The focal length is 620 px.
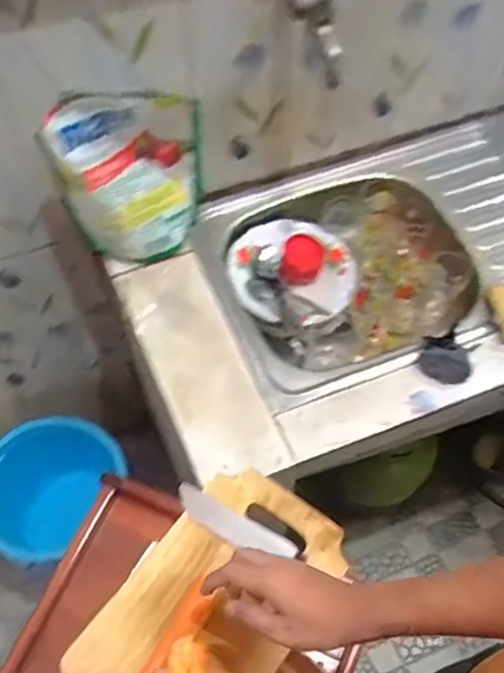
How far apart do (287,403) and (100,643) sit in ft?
1.401

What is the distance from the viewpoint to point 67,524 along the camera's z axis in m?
1.199

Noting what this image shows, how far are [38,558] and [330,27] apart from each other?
99.2 cm

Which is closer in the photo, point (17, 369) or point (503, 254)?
point (503, 254)

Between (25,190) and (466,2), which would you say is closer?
(25,190)

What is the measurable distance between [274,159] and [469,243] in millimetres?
346

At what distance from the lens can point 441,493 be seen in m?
1.451

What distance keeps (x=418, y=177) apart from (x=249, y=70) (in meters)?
0.346

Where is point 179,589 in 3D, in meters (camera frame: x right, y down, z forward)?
(-0.074, 0.259, 0.587)

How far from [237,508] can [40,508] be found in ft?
2.206

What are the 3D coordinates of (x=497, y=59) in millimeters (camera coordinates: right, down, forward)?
(408, -433, 1163)

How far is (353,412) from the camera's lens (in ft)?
2.900

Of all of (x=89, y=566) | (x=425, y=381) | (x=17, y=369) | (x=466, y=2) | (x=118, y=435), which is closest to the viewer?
(x=89, y=566)

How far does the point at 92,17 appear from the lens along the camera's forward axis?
0.819 metres

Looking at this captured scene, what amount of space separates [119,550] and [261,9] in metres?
0.709

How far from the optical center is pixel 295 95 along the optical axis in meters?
1.001

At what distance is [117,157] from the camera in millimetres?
885

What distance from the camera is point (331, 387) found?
2.951 feet

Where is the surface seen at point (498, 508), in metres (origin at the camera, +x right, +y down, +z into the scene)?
(0.605, 0.428, 1.447)

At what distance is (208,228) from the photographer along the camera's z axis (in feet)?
3.506

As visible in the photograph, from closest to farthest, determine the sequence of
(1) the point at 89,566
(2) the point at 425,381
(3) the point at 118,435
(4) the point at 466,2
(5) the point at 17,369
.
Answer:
(1) the point at 89,566, (2) the point at 425,381, (4) the point at 466,2, (5) the point at 17,369, (3) the point at 118,435

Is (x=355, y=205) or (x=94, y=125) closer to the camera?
(x=94, y=125)

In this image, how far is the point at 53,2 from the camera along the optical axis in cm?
79.9
